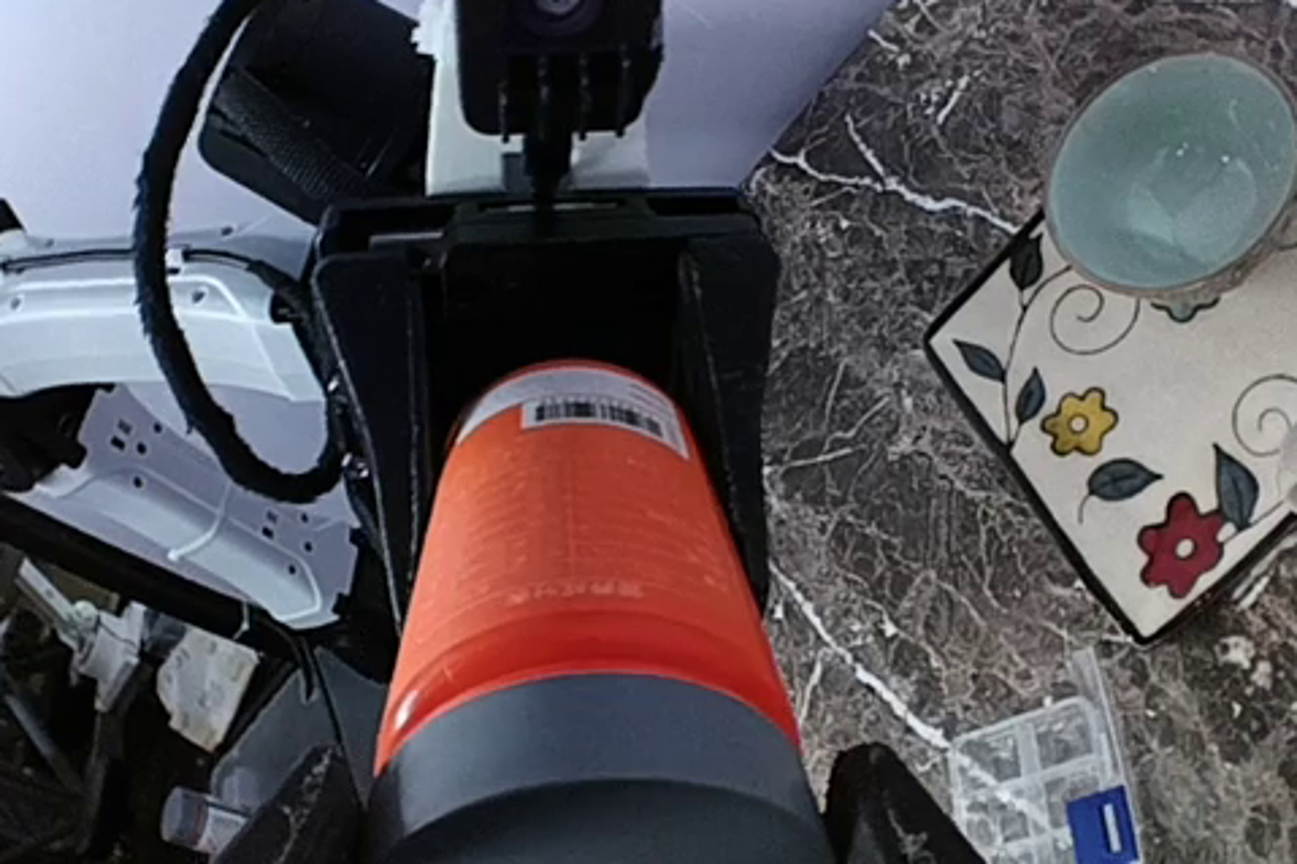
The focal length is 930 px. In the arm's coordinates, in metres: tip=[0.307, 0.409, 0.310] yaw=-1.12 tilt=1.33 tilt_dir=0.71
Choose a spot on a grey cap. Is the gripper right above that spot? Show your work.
Grey cap: at (591, 838)
Where the gripper would land: (597, 795)
Gap right in the picture ≈ 0.011 m
Gap up in the picture ≈ -0.009 m
Picture right, in the arm's axes = (cos(yaw), sin(yaw)) = (cos(-1.12), sin(-1.12)) = (0.436, -0.900)
Picture up, in the arm's axes = (-sin(yaw), cos(yaw)) = (0.900, 0.436)
Move = gap right × picture right + gap up × picture up = 0.011 × (0.436, -0.900) + (-0.009) × (0.900, 0.436) = (-0.003, -0.014) m
Goal = tip + move = (0.307, 0.409) + (-0.003, -0.014) = (0.304, 0.395) m
Distance to move = √((-0.003)² + (-0.014)²) = 0.014 m
Lined up (within 0.02 m)? 0.014 < 0.02, so yes
